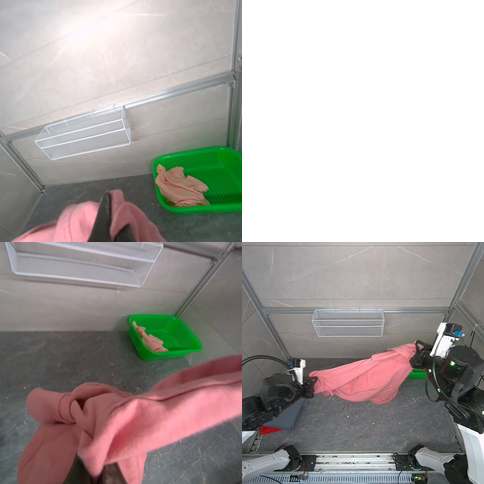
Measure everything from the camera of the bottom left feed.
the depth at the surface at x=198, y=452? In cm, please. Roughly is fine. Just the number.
56

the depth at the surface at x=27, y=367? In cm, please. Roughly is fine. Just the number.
47

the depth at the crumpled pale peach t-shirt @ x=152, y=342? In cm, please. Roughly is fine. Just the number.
68

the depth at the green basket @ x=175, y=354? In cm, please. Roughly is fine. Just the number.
75

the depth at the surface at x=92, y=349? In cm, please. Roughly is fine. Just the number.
64

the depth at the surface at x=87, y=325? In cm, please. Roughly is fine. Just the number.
72

